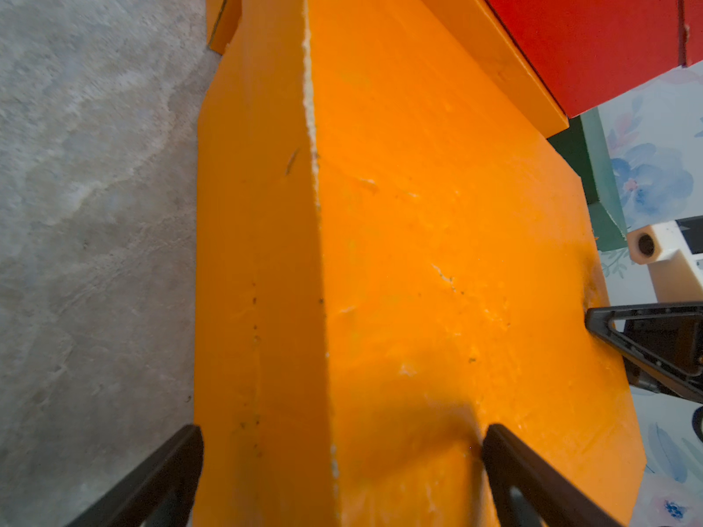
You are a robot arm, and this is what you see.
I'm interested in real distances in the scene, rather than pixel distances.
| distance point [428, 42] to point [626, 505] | 29.9 cm. |
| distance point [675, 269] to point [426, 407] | 31.6 cm. |
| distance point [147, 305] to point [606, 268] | 78.7 cm. |
